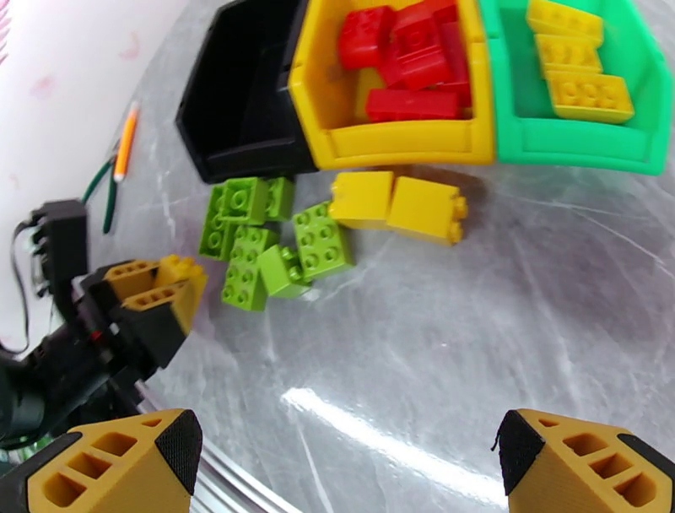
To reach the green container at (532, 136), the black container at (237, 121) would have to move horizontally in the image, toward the right.
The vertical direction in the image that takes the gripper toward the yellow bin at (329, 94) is up.
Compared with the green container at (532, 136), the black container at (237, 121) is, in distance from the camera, farther.
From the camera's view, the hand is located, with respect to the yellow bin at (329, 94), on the right.
